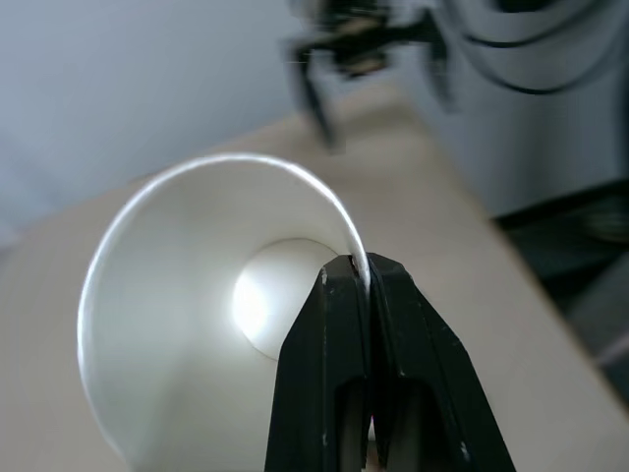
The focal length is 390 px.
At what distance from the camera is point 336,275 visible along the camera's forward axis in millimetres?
78

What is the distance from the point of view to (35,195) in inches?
33.78

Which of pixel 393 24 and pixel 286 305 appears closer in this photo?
pixel 286 305

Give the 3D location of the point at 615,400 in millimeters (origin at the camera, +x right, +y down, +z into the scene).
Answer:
(209, 114, 267)

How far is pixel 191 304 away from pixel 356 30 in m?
0.23

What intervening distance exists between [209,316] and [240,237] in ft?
0.10

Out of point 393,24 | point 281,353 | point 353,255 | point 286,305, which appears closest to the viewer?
point 281,353

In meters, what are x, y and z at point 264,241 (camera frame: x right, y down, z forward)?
(-0.019, 0.002, 0.147)

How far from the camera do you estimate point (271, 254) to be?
0.15 metres

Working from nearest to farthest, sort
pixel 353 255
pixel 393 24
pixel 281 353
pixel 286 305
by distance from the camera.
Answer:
1. pixel 281 353
2. pixel 353 255
3. pixel 286 305
4. pixel 393 24

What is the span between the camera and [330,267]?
0.08 meters

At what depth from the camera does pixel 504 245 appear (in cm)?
37.1

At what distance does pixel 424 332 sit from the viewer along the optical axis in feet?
0.21

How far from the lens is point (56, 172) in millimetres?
836

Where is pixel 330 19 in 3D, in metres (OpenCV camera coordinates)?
(0.011, -0.154, 0.271)

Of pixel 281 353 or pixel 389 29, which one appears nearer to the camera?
pixel 281 353

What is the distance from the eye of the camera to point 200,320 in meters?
0.14

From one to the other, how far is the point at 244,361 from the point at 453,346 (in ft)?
0.31

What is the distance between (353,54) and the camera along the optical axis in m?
0.29

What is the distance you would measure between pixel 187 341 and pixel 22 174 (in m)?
0.94

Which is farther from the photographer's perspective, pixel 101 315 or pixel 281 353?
pixel 101 315
